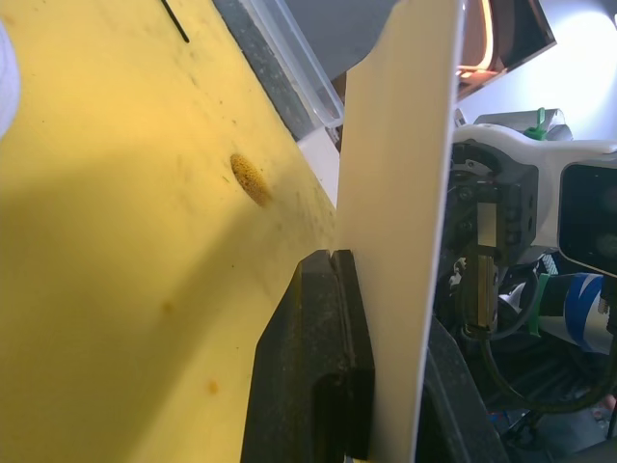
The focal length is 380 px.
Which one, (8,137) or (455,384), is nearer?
(455,384)

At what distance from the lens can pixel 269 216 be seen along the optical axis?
26.8cm

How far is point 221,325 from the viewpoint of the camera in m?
0.173

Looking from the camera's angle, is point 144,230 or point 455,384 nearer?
point 455,384

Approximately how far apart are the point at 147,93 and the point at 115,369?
15.2 centimetres

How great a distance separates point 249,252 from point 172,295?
0.241 feet

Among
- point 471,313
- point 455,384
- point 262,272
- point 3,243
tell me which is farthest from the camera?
point 262,272

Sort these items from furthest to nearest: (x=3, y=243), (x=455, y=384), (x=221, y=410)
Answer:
1. (x=221, y=410)
2. (x=3, y=243)
3. (x=455, y=384)

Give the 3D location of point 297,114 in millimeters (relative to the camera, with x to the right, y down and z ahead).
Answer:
(-13, -125, 406)

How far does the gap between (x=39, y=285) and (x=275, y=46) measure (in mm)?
345

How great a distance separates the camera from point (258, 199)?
26.6 cm

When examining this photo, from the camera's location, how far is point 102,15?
0.203 m

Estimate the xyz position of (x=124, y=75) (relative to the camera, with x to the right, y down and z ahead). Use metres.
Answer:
(-0.096, -0.081, 0.197)

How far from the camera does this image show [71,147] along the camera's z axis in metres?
0.145

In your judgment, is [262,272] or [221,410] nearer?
[221,410]

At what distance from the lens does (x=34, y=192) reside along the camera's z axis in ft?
0.402

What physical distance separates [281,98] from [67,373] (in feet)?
1.148

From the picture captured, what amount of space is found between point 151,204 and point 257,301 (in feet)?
0.249

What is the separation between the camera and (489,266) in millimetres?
167

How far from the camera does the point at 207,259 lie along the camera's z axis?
0.187 m

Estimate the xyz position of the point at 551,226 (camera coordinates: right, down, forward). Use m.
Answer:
(0.106, -0.002, 0.165)

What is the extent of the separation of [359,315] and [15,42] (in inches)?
6.64

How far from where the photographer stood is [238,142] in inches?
11.06
